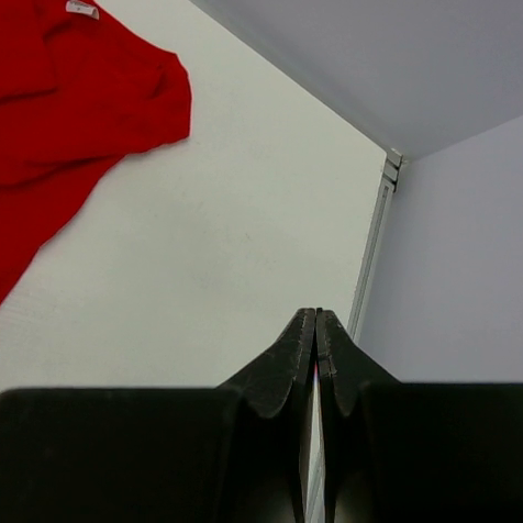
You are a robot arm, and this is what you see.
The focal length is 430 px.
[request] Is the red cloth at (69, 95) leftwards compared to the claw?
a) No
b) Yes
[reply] b
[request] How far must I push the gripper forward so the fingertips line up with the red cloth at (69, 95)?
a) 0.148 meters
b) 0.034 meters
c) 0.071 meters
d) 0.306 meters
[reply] d
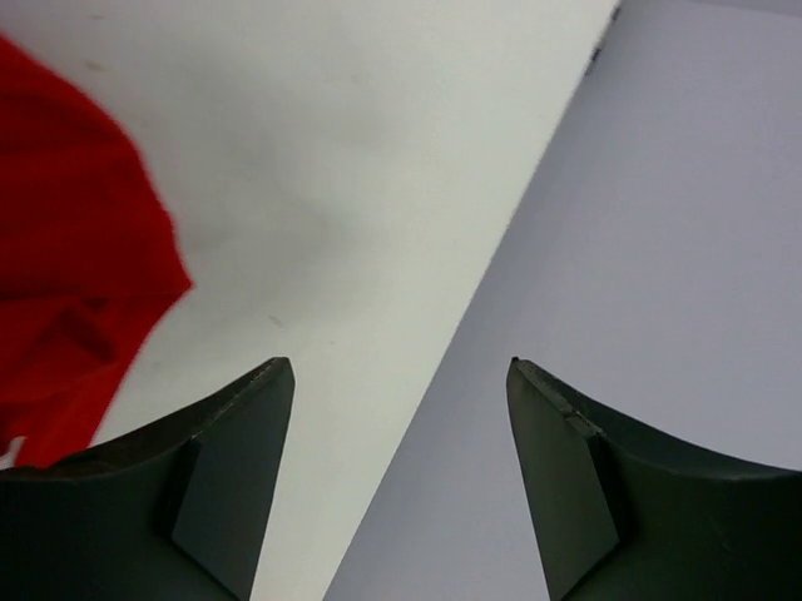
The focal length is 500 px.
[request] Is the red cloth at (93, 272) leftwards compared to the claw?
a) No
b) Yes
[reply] b
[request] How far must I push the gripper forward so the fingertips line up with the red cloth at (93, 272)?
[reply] 0.014 meters.
